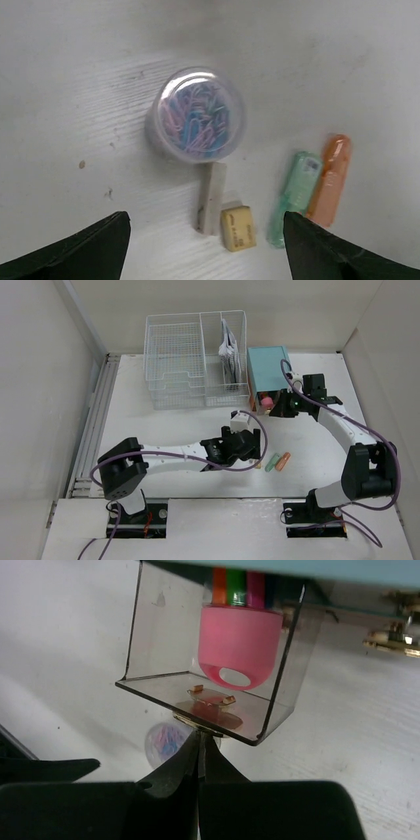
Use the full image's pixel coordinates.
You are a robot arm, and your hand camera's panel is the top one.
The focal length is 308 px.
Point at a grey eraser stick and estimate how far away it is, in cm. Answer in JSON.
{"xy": [212, 196], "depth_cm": 22.8}
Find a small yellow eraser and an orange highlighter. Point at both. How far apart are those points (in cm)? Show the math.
Small yellow eraser: at (238, 227), depth ≈ 24.0 cm
Orange highlighter: at (329, 179), depth ≈ 26.8 cm
Gap across the image ≈ 9.0 cm
Depth gap = 26.8 − 24.0 = 2.8 cm
Straight-line distance = √(gap across the image² + depth gap²) = √(9.0² + 2.8²) = 9.4 cm
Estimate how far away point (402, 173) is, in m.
0.312
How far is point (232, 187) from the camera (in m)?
0.251
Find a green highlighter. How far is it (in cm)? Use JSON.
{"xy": [294, 197], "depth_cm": 25.7}
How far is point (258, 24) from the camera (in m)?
0.258
